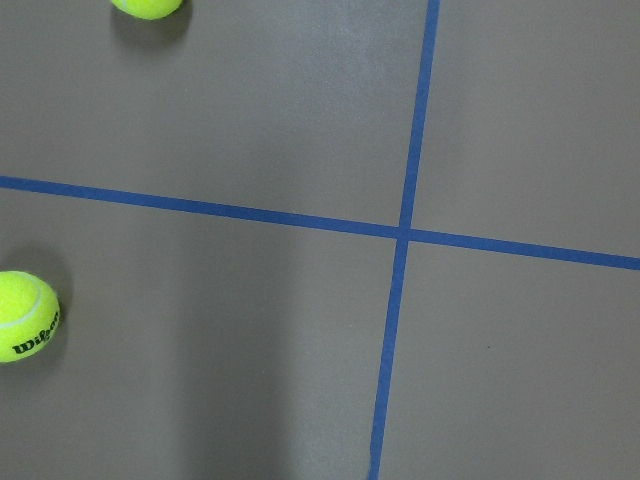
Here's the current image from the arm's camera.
<question>If I'm looking through this camera, how far away is the spot at (542,106)?</question>
<answer>The spot at (542,106) sits about 38.9 cm away.</answer>
<question>If I'm looking through this camera, how far away is the spot at (37,107)?</question>
<answer>The spot at (37,107) sits about 39.5 cm away.</answer>
<question>If I'm looking through this camera, how far away is the spot at (182,382)?</question>
<answer>The spot at (182,382) sits about 38.8 cm away.</answer>
